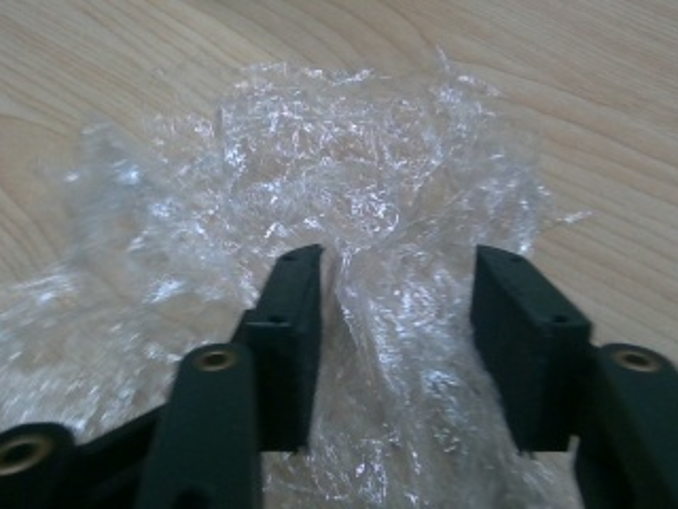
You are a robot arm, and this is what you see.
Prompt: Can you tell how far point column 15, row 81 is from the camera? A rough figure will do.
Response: Point column 15, row 81 lies at roughly 167 millimetres from the camera.

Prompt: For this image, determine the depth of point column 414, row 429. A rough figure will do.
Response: The depth at point column 414, row 429 is 84 millimetres.

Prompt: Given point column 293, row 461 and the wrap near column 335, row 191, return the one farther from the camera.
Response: Of point column 293, row 461 and the wrap near column 335, row 191, the one with the larger depth is the wrap near column 335, row 191.

